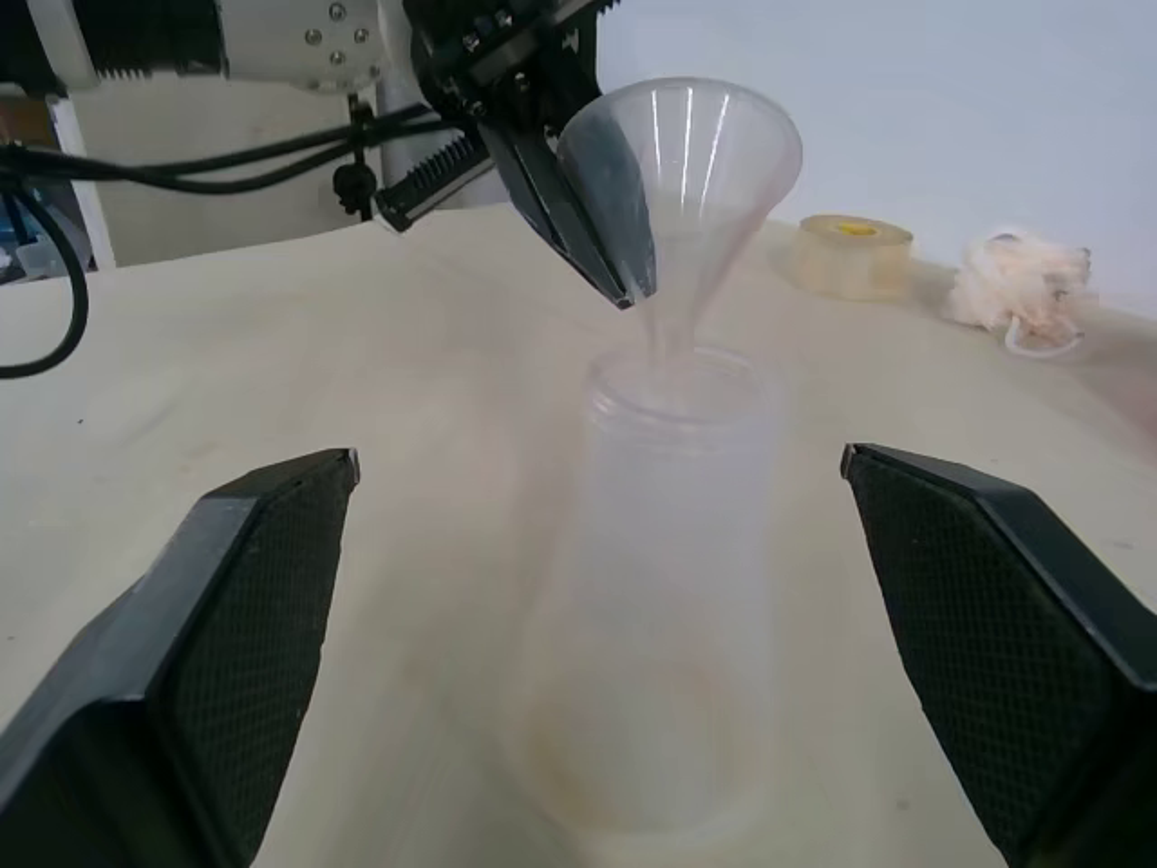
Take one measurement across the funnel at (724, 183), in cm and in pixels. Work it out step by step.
Physical size: about 5.5 cm
Edge pixels: (604, 244), (800, 146)
Size in pixels = sqrt((800 - 604)^2 + (244 - 146)^2) = 219 px
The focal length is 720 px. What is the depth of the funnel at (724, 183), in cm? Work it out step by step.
Distance from the camera = focal length * physical size / size in pixels = 720 * 5.5 / 219 = 18.1 cm
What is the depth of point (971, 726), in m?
0.072
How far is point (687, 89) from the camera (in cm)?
17.3
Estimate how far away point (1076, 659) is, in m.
0.059
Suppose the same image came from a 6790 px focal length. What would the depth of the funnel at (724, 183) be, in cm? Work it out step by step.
Distance from the camera = focal length * physical size / size in pixels = 6790 * 5.5 / 219 = 170.5 cm
